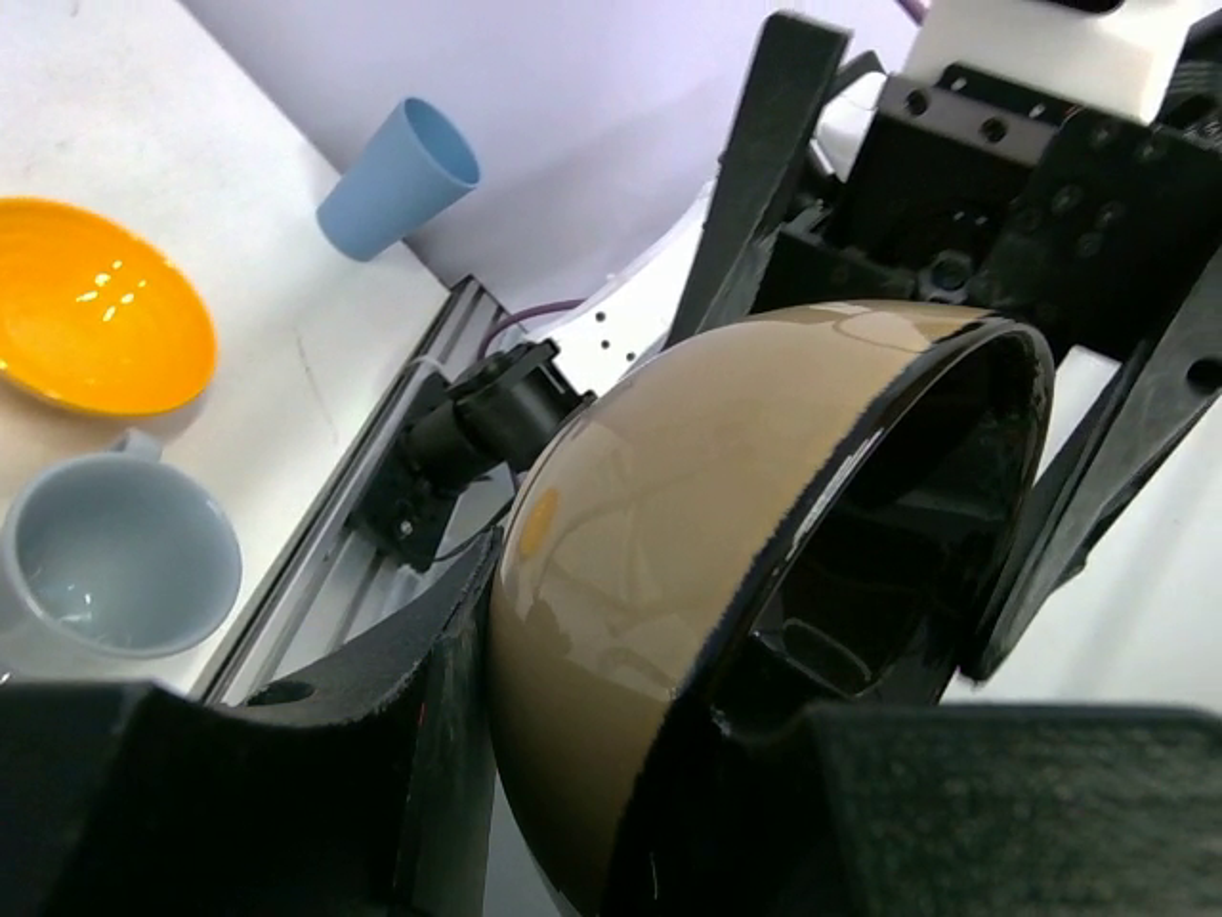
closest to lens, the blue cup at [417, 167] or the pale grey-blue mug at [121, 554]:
the pale grey-blue mug
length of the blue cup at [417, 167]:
0.15 meters
